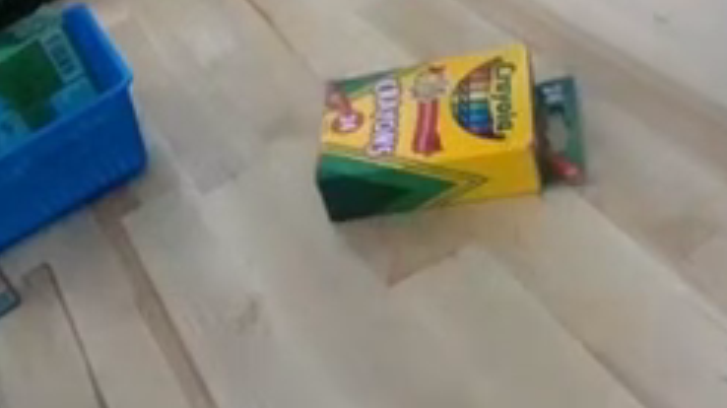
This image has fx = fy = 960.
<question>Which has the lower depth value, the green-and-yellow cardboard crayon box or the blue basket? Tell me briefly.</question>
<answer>Closer: the green-and-yellow cardboard crayon box</answer>
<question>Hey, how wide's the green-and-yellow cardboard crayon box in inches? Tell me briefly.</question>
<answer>Around 3.6 in, I'd say.</answer>
